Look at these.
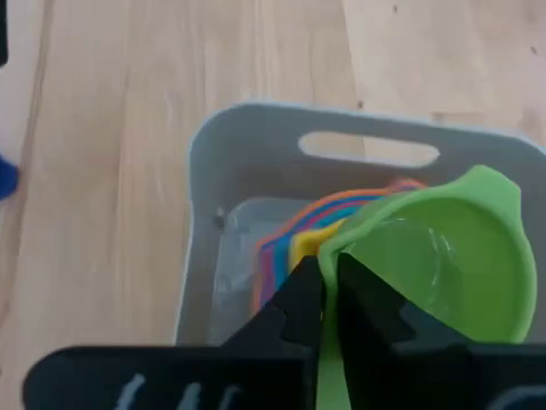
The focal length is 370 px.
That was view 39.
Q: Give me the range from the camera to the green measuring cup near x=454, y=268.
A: Approximately 11.8 centimeters.
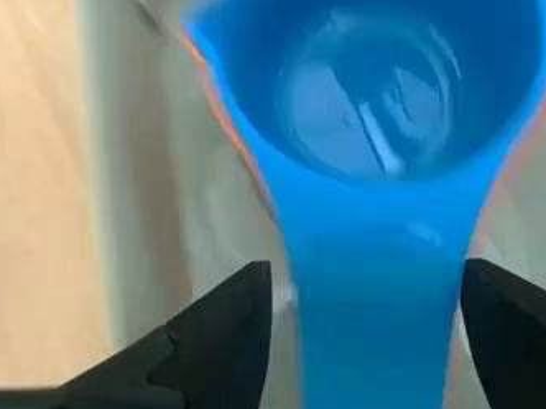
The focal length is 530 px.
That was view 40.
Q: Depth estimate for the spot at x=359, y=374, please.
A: 10.7 centimeters from the camera.
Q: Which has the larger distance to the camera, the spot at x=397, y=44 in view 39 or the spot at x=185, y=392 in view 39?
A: The spot at x=397, y=44 in view 39 sits farther back.
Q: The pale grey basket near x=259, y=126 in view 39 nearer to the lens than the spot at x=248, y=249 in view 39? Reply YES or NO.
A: YES
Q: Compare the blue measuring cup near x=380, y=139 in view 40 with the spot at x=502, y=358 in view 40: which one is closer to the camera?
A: The closer one is the spot at x=502, y=358 in view 40.
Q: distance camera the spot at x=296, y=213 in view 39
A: Around 19.7 centimeters.
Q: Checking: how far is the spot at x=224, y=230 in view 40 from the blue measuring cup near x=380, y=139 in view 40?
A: Around 6.0 centimeters, point to point.
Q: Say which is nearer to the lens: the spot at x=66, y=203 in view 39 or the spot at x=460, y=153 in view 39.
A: The spot at x=460, y=153 in view 39 is nearer the lens.
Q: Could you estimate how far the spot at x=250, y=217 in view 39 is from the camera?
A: I'd estimate 19.6 centimeters.
